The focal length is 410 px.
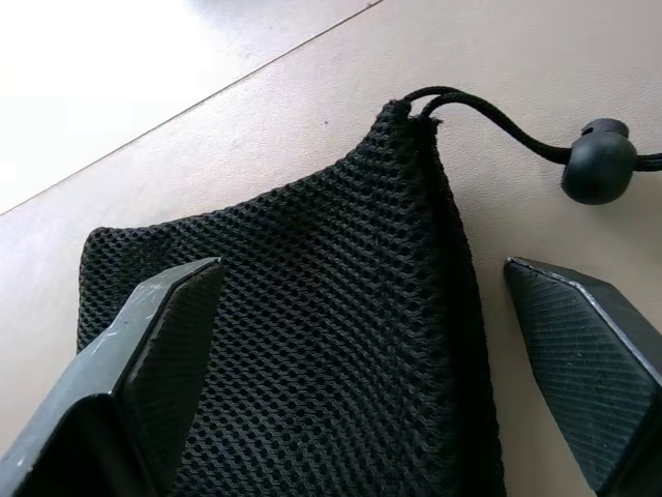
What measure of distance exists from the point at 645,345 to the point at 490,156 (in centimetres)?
6.6

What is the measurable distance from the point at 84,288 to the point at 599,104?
0.171 metres

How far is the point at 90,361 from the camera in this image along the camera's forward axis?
0.060 m

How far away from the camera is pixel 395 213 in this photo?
0.327 feet

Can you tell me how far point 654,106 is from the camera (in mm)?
96

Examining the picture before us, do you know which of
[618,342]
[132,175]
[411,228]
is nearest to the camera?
[618,342]

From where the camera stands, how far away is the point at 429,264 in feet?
0.310

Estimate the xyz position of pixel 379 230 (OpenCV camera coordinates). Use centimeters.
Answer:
(1.2, -0.5, 10.5)

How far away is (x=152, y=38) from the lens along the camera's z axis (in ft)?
0.616

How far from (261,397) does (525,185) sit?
9.3 centimetres

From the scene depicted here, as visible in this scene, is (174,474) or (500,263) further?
(500,263)

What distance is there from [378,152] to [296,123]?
55mm

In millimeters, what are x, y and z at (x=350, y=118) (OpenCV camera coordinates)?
(7, -44, 136)

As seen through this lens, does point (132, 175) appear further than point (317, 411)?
Yes

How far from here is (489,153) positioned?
113 mm

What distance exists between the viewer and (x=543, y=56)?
0.356ft

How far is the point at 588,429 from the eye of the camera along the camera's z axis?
0.224 feet

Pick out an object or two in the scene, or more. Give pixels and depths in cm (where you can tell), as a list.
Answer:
- black drawstring pouch (310, 343): 11.9 cm
- round toggle (598, 167): 8.8 cm
- thin black cord (498, 119)
